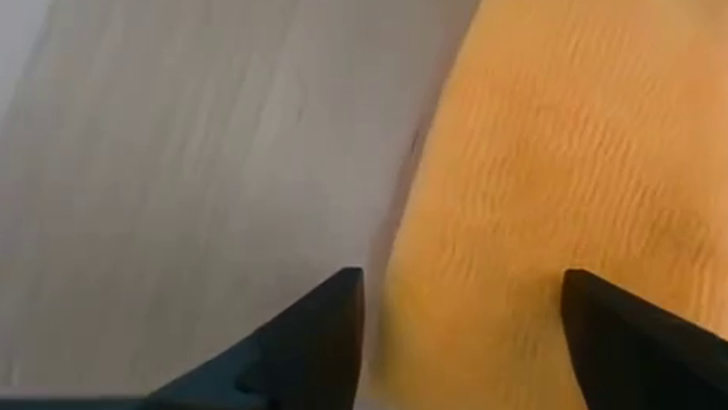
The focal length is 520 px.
- Camera distance of pixel (103, 146), in centimeters?
- 11.5 centimetres
- Camera distance of pixel (56, 143), in centimeters?
- 11.3 centimetres
- Camera distance of pixel (637, 136), in centimeters?
- 12.5 centimetres
- Camera distance of pixel (141, 346), in centimeters?
- 11.2 centimetres
- Camera distance of pixel (570, 122), in centimeters?
- 12.4 centimetres
- Camera distance of pixel (378, 181), in centimeters?
- 12.8 centimetres
- camera to pixel (276, 36) distance pls
Answer in centimeters.
- 12.7 centimetres
